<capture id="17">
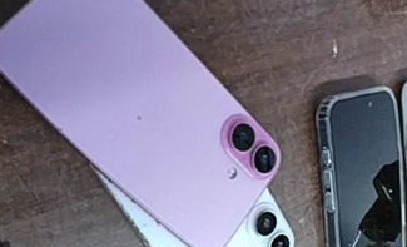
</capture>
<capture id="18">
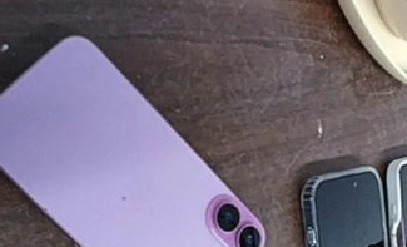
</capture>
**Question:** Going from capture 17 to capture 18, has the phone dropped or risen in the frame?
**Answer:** Dropped

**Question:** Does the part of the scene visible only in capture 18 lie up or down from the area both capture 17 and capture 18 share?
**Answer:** Up

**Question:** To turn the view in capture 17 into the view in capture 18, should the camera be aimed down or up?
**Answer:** Up

